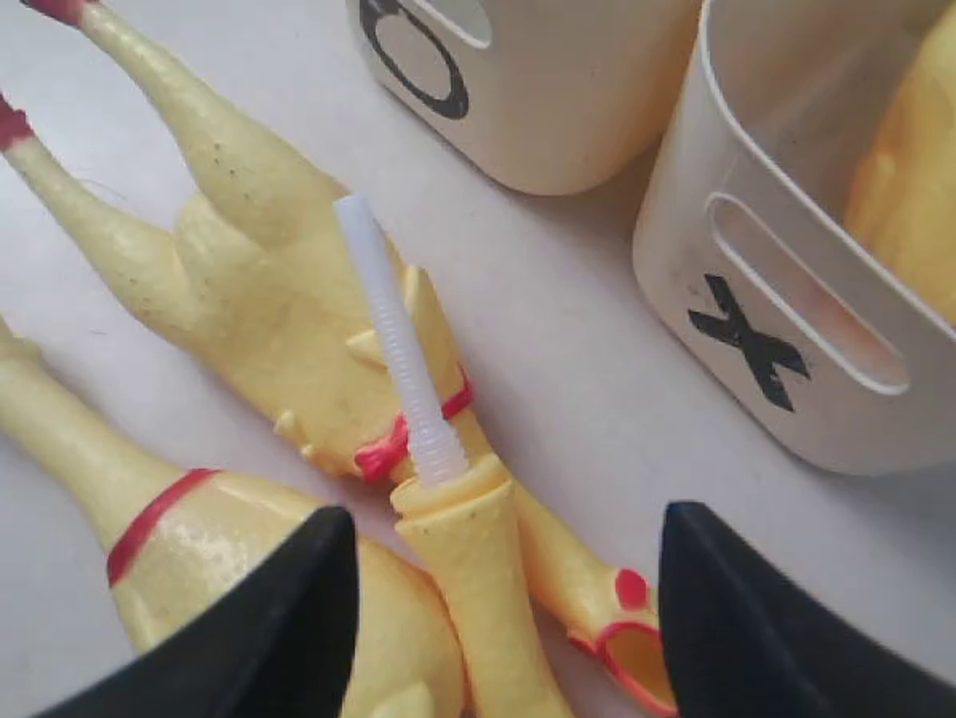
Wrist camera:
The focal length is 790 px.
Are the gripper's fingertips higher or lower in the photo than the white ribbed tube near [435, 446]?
Lower
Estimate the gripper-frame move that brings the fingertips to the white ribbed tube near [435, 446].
2.2 cm to the left; 4.5 cm down; 12.4 cm forward
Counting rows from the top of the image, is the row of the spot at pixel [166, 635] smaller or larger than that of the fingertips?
Larger
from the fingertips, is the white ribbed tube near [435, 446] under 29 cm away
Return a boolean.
True
